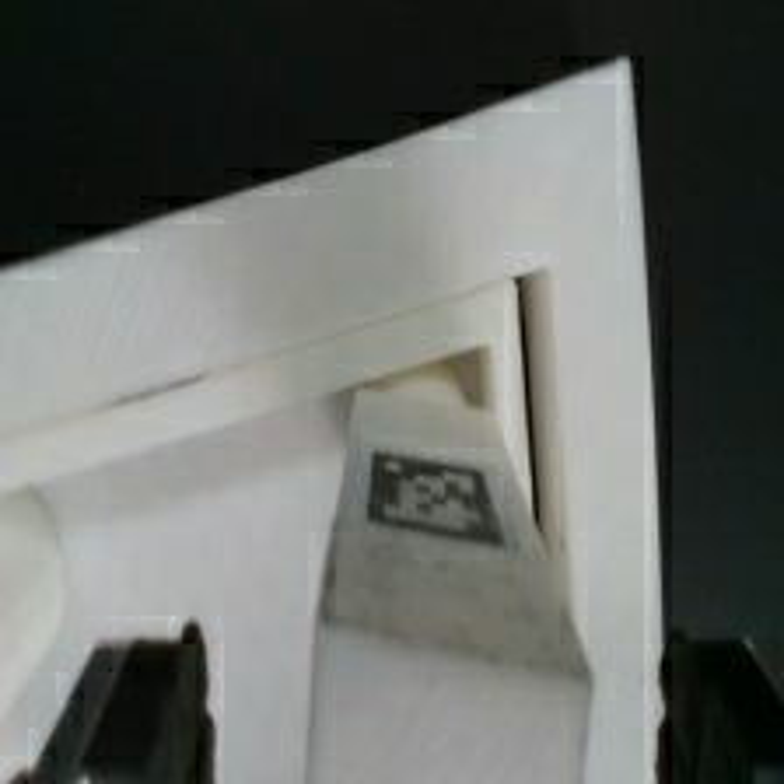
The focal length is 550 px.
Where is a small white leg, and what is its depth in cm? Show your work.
Pixel: (439, 526)
Opposite edges: (327, 579), (554, 579)
Size in the image = 554 − 327 = 227 px
Actual size ≈ 3.2 cm
Distance from the camera = focal length × actual size ÷ size in the image = 550 × 3.2 ÷ 227 = 7.8 cm
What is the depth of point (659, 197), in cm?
14.3
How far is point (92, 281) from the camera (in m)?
0.120
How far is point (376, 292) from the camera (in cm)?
12.1
